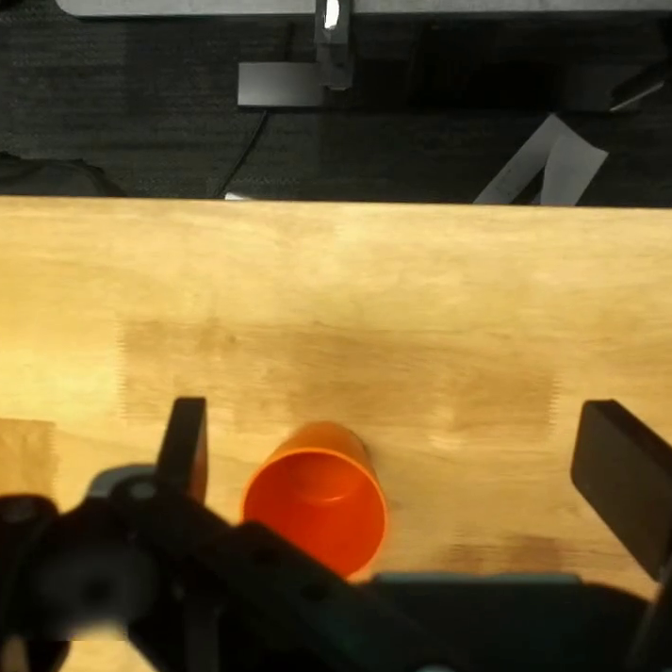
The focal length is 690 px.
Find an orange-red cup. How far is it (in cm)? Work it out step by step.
Position in the image: (324, 500)
Opposite edges: (266, 459), (386, 525)
Size in the image = √((386 − 266)² + (525 − 459)²) = 137 px
Actual size ≈ 8.2 cm
Depth = focal length × actual size ÷ size in the image = 690 × 8.2 ÷ 137 = 41.3 cm
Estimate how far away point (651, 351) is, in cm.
40.0
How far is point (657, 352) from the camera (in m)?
0.399
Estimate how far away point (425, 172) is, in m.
1.106
